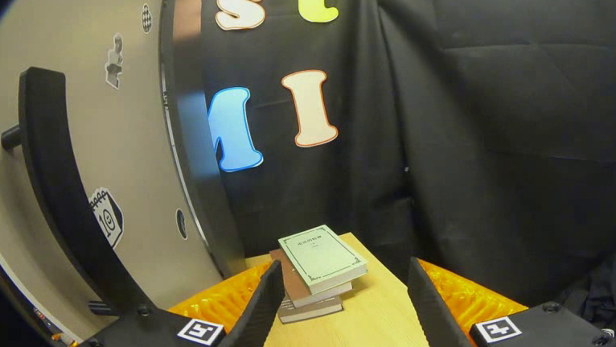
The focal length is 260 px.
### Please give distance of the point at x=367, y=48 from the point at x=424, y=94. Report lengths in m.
0.317

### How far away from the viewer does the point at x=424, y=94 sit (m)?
0.740

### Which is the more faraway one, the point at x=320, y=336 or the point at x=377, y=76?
point at x=377, y=76

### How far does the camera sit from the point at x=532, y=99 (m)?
0.461

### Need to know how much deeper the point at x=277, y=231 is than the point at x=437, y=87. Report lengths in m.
0.223

